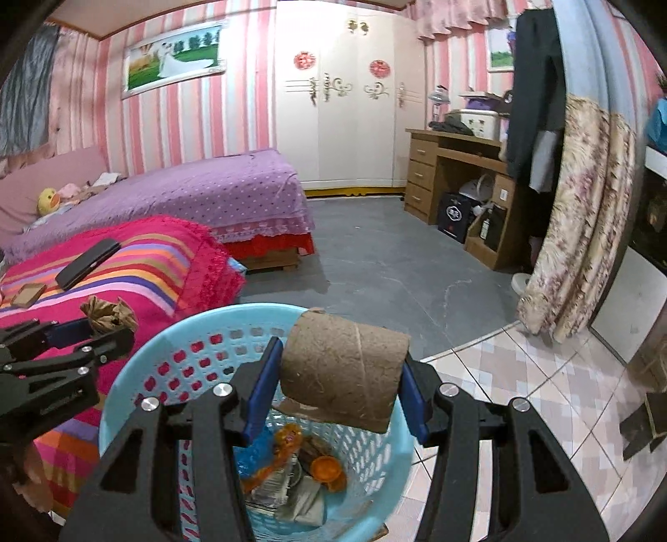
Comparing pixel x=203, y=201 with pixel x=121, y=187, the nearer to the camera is pixel x=203, y=201.
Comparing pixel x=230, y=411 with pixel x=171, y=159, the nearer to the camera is pixel x=230, y=411.
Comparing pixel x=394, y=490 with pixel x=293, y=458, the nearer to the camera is pixel x=394, y=490.
